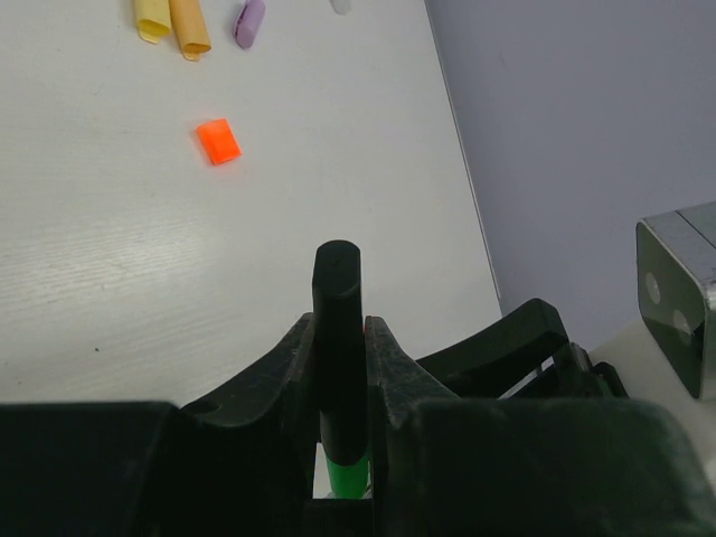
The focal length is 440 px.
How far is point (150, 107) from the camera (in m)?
0.308
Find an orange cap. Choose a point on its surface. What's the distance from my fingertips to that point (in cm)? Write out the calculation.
Where the fingertips would meet: pixel (344, 322), depth ≈ 14.9 cm
Orange cap: pixel (217, 139), depth ≈ 33.5 cm
Ahead = object depth − fingertip depth = 33.5 − 14.9 = 18.6 cm
Right of the fingertips ≈ -10.5 cm
Down from the fingertips ≈ -12.0 cm
Total distance = √(ahead² + right² + down²) = √(18.6² + (-10.5)² + (-12.0)²) = 24.5 cm
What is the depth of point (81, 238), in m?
0.260
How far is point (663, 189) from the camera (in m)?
0.617
